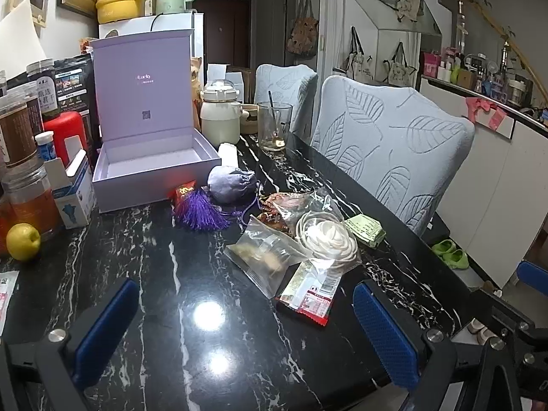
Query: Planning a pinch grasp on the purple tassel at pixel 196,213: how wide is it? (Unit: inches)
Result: approximately 2 in
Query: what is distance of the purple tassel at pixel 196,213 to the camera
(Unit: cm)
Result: approximately 37 cm
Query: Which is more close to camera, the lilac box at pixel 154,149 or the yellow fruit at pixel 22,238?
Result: the yellow fruit
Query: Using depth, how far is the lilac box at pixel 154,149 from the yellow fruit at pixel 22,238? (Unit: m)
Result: approximately 0.38 m
